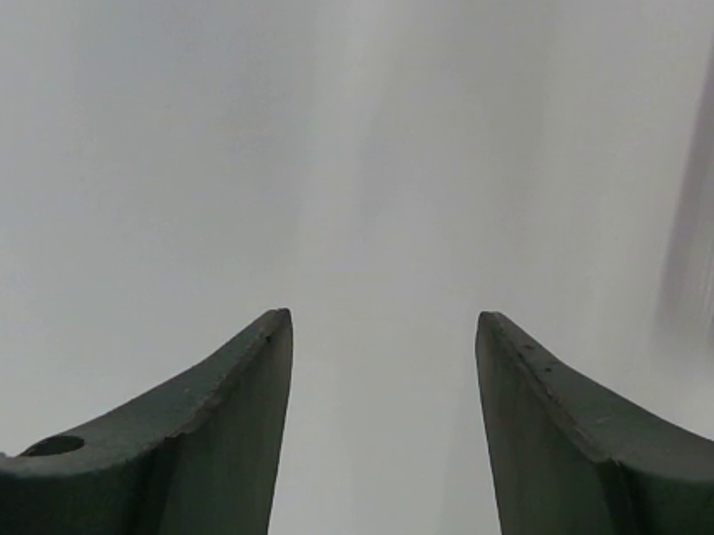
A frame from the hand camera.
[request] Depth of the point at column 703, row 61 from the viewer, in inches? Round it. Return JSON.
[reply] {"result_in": 16}
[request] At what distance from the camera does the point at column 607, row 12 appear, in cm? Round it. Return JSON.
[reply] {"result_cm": 40}
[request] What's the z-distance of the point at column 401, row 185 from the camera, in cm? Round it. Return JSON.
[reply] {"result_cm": 42}
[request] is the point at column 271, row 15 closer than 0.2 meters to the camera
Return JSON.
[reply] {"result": false}
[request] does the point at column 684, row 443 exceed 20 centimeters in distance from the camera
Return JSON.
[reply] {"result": false}
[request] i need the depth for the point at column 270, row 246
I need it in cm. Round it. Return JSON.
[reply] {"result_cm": 42}
